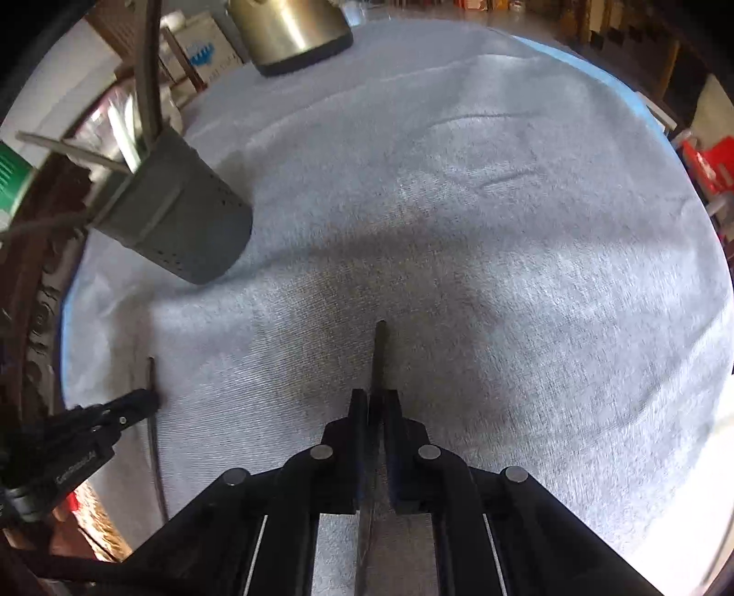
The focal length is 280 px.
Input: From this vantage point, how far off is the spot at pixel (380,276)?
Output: ~14.9 cm.
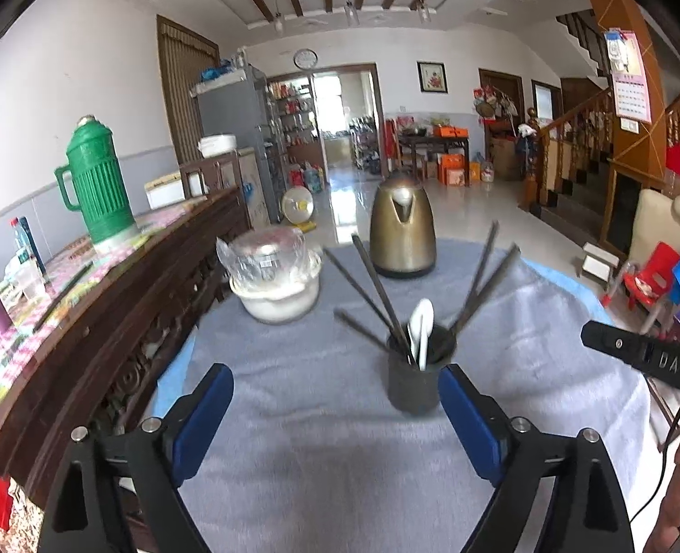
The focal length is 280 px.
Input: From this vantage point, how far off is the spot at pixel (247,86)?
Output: ~218.6 cm.
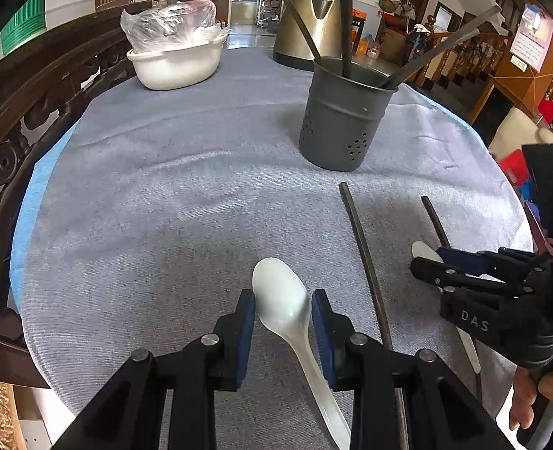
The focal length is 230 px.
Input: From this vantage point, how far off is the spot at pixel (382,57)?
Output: ~324.2 cm.
